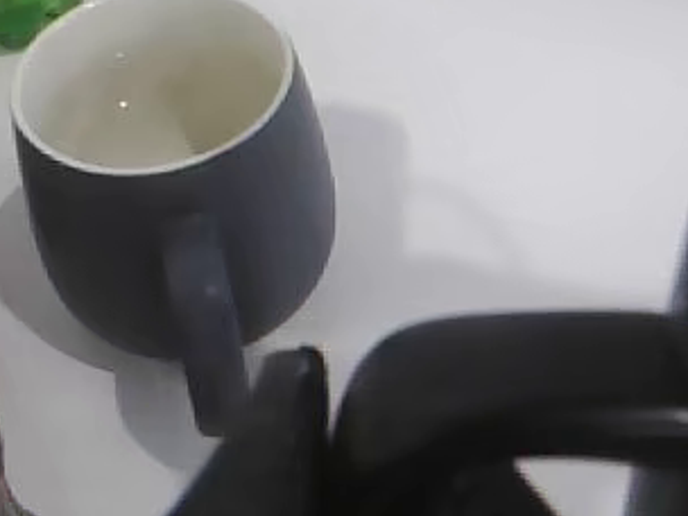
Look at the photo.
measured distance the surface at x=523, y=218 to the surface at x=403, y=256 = 4.3 cm
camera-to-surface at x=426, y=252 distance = 36.4 cm
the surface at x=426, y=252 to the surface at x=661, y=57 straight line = 12.9 cm
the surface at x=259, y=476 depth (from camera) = 9.3 cm
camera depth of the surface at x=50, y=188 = 29.7 cm
